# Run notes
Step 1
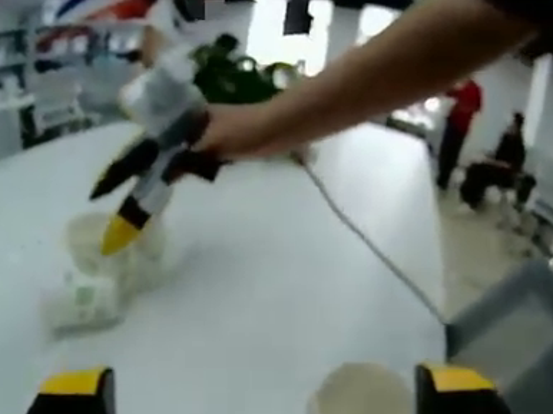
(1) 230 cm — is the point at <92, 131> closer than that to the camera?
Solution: yes
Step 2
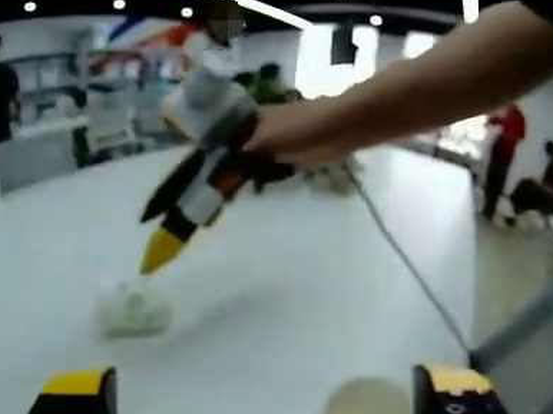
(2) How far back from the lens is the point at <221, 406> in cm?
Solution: 25.2 cm
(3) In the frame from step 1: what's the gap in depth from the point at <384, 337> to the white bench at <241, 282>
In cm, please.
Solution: 5.4 cm
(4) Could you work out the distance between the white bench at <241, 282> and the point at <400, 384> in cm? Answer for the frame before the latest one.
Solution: 25.4 cm
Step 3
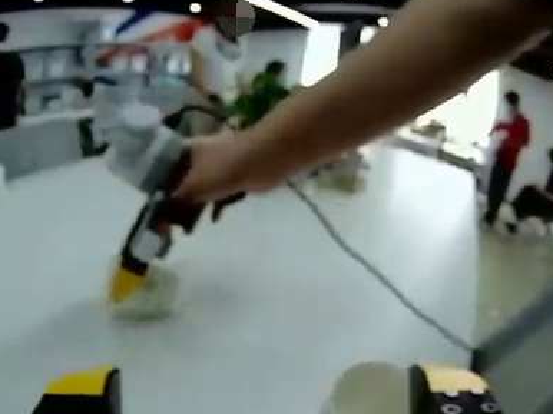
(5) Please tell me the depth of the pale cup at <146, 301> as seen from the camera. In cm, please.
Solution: 31.9 cm
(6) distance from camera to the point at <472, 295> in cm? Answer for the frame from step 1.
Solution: 166.2 cm
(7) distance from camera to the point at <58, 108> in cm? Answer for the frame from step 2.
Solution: 358.0 cm
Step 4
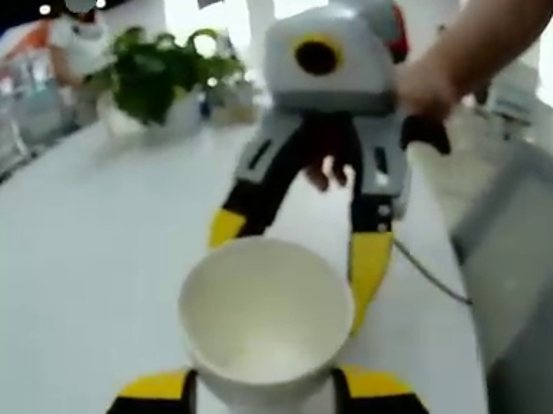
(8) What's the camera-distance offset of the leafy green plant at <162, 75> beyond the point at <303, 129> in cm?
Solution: 42.5 cm
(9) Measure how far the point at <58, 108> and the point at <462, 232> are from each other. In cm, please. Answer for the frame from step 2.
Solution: 500.0 cm
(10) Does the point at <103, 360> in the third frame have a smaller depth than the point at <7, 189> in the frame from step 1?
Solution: yes
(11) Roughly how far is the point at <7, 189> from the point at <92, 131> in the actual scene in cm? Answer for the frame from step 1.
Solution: 53.5 cm
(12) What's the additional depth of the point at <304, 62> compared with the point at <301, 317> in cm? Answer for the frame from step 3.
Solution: 493.1 cm
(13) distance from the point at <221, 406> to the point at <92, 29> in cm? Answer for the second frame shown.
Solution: 540.4 cm
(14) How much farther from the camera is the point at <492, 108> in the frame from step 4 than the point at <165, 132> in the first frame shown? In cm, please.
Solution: 173.3 cm
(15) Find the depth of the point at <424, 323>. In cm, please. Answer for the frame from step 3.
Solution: 38.3 cm
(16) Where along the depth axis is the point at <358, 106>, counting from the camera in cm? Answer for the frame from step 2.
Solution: 25.0 cm
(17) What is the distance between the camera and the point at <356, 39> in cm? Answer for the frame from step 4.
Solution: 14.1 cm
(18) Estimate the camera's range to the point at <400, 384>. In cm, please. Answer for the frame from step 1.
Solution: 17.1 cm
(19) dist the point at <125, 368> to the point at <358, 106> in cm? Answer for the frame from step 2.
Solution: 35.7 cm
